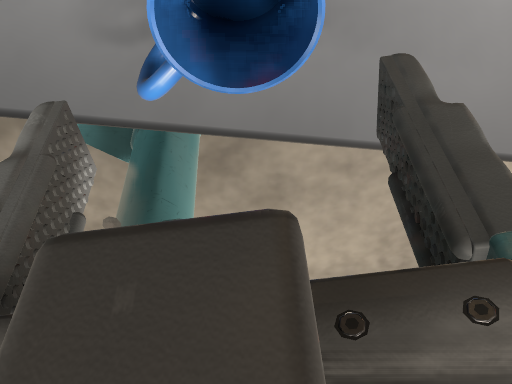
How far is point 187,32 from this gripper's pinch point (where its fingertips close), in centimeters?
10.7

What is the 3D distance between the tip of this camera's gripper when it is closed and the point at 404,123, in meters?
0.06

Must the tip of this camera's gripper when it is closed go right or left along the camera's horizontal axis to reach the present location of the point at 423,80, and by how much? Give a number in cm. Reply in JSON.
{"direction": "right", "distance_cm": 5.4}

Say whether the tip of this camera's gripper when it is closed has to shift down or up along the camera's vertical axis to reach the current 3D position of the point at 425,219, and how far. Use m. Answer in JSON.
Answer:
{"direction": "down", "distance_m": 0.031}

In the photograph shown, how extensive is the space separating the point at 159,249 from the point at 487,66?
314 millimetres

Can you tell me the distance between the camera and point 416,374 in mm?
62

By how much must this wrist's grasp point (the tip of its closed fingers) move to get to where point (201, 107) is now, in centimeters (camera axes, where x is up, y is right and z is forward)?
(3.2, -2.7, 16.7)

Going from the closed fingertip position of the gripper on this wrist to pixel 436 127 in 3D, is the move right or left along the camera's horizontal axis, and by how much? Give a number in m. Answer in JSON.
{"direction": "right", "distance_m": 0.051}

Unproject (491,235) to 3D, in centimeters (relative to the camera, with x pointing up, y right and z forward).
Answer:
(-0.8, 4.3, 8.9)

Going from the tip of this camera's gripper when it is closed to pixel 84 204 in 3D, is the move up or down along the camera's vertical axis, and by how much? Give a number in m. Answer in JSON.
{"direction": "down", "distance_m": 0.028}

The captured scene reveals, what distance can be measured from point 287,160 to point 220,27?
1174 mm

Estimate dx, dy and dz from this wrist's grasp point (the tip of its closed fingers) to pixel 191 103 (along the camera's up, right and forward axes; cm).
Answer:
(3.4, -3.3, 16.5)

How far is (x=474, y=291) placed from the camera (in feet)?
0.23

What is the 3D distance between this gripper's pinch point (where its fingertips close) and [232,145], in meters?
1.24

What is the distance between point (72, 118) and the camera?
152 mm

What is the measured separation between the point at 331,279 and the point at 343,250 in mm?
1678

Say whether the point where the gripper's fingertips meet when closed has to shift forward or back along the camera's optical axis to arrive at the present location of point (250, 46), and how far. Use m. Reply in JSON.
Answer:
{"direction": "forward", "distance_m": 0.099}

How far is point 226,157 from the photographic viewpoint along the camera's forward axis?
1422 mm

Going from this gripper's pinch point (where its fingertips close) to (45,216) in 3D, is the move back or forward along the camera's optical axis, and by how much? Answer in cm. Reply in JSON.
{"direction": "back", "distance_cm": 2.9}

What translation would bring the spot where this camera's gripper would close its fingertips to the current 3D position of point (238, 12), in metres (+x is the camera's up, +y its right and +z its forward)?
(0.077, -0.001, 0.120)
